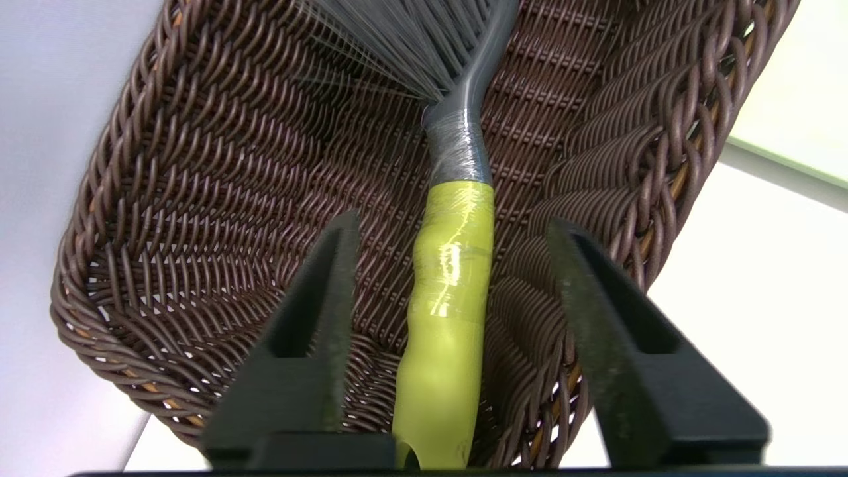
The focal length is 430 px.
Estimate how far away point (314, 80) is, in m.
0.226
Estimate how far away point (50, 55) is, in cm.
14.3
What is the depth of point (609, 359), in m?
0.093
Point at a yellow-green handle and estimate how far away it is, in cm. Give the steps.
Location: (448, 312)
Opposite edges: (408, 321), (483, 328)
Apparent size = √((483 - 408)² + (328 - 321)²) = 75 px
Actual size ≈ 2.6 cm
Depth = focal length · actual size / apparent size = 430 · 2.6 / 75 = 14.9 cm
